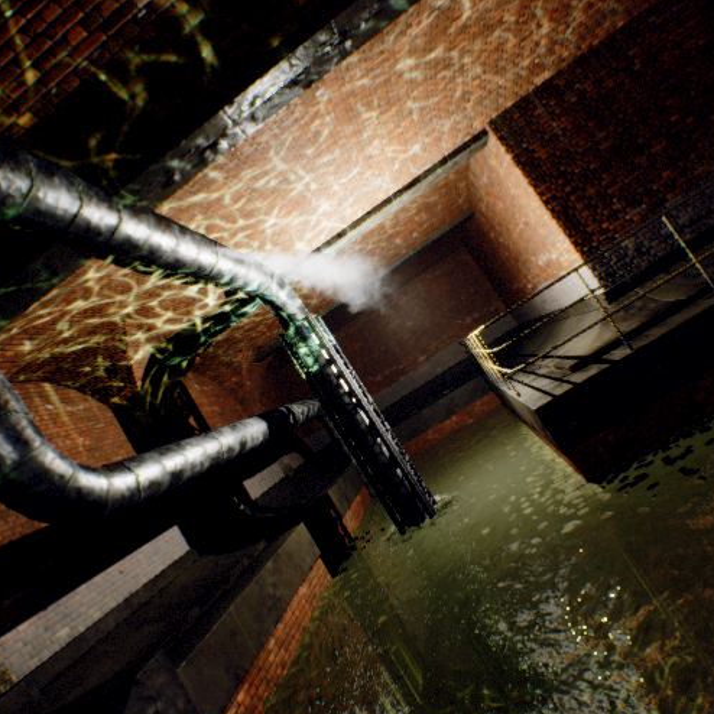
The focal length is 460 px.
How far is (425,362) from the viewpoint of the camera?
61.4 feet

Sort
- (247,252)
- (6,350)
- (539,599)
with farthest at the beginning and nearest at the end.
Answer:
(539,599)
(247,252)
(6,350)

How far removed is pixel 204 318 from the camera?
9.48m

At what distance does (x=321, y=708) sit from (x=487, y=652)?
3.54 m

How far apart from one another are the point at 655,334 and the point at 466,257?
12.8 meters

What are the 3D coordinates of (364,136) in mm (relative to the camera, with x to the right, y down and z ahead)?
(123, -3422, 7165)

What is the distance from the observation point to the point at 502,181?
9.58m

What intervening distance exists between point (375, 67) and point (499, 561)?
1378 centimetres

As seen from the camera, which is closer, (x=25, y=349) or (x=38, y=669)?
(x=38, y=669)

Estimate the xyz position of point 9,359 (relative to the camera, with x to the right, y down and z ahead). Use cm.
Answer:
(-486, 2, 646)

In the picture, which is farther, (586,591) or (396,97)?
(586,591)

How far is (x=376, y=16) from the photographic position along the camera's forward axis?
435cm

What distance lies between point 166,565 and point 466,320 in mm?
13685

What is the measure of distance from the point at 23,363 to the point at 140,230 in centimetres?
413

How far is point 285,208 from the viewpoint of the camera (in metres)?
7.77

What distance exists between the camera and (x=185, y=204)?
5858 millimetres

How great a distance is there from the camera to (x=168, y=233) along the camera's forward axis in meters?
5.42

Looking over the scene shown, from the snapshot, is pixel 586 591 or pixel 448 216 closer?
pixel 586 591

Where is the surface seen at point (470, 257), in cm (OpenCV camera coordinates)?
(450, -394, 1834)

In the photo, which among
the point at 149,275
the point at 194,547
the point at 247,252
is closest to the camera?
the point at 149,275

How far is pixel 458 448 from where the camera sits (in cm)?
1632

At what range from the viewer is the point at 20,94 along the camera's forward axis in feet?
11.6

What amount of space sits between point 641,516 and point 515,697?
5.31 meters
